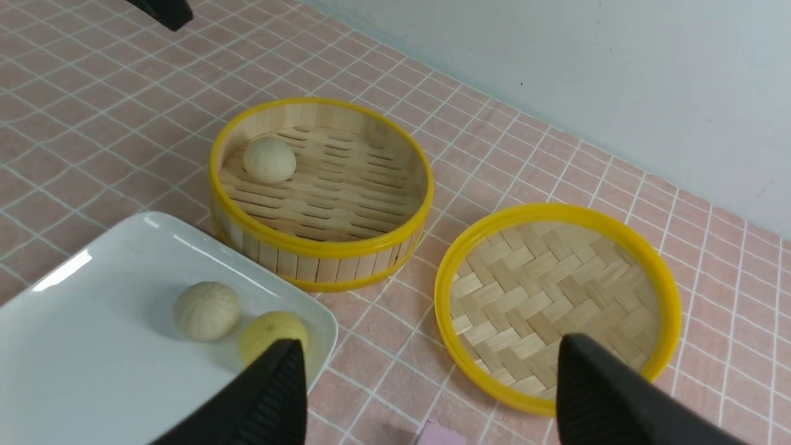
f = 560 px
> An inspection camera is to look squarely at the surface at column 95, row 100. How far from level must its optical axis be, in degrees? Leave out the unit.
90
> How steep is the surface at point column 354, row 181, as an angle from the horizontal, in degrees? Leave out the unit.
2
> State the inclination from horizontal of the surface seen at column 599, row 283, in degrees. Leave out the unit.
29
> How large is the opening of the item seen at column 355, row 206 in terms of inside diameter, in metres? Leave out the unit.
0.213
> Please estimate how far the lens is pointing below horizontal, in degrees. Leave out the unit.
46
